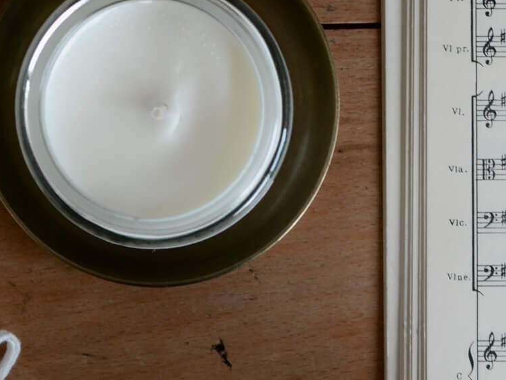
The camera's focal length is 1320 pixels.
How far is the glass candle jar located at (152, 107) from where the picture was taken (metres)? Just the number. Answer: 0.309
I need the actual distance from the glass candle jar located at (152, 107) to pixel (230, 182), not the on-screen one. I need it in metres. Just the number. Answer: 0.025
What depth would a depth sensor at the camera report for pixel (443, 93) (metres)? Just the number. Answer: 0.338
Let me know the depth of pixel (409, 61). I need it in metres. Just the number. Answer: 0.338
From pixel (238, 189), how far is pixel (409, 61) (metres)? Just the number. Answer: 0.059
